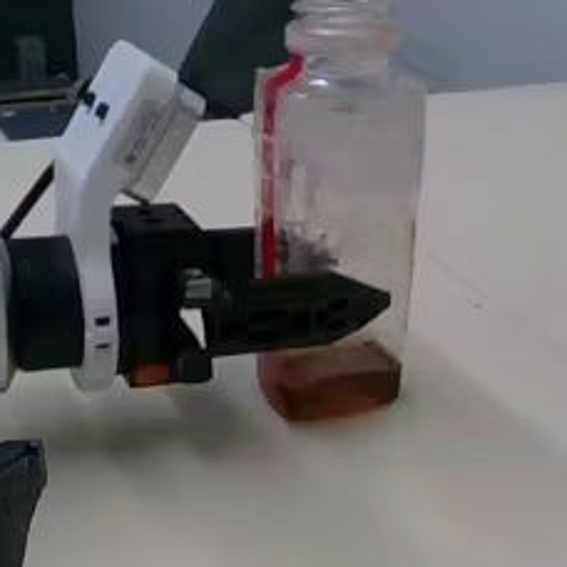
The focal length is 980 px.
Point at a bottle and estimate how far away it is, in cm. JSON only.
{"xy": [341, 118], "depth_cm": 32.3}
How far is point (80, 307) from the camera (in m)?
0.32
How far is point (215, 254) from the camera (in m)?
0.34
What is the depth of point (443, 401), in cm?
39.1
